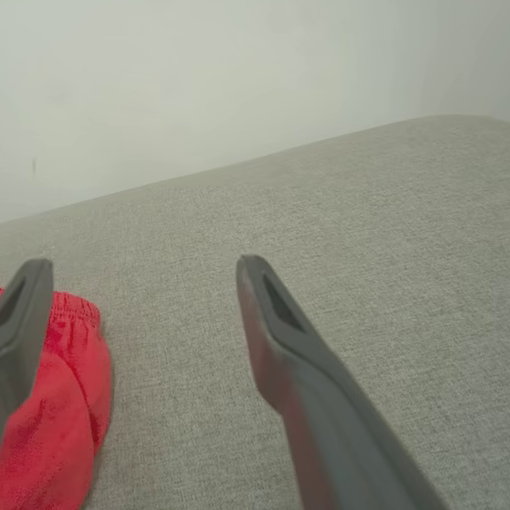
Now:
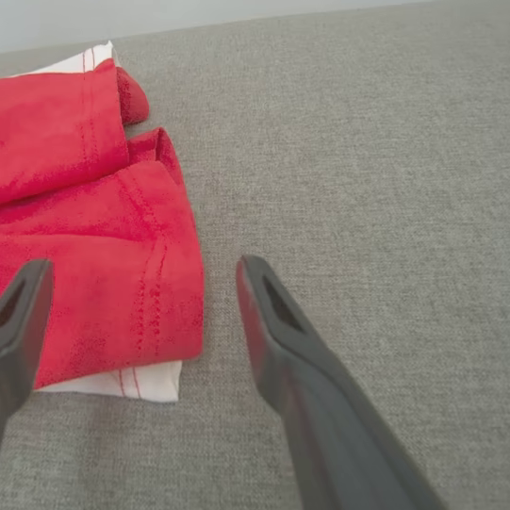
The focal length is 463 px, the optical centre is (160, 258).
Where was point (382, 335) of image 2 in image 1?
[195, 421]
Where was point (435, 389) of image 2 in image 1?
[232, 455]
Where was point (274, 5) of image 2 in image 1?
[153, 174]
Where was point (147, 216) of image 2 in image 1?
hidden
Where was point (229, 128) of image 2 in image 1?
[94, 283]
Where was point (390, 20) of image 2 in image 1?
[219, 181]
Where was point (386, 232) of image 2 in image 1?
[202, 343]
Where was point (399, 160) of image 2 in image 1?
[214, 287]
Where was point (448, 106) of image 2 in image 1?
[251, 240]
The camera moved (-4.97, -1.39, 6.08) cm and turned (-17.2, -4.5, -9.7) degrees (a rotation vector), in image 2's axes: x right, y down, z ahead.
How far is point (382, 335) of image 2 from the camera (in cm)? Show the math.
In image 1: (195, 421)
Lens distortion: small
With the camera's turn undone = (195, 421) rotated by (17.2, 4.5, 9.7) degrees = (214, 283)
Shift in x = 214 - 382 = -168 px
Pixels from centre = 214 - 160 = 54 px
Depth = (focal length * move right - pixels from centre * move ahead) / shift = (463 * (-4.97) - 54 * 6.08) / (-168) = (-2301.11 - 328.32) / (-168) = -2629.43 / (-168) = 15.7 cm
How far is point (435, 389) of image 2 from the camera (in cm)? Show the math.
In image 1: (232, 455)
Lens distortion: small
With the camera's turn undone = (232, 455) rotated by (17.2, 4.5, 9.7) degrees = (242, 319)
Shift in x = 242 - 435 = -193 px
Pixels from centre = 242 - 160 = 82 px
Depth = (focal length * move right - pixels from centre * move ahead) / shift = (463 * (-4.97) - 82 * 6.08) / (-193) = (-2301.11 - 498.56) / (-193) = -2799.67 / (-193) = 14.5 cm
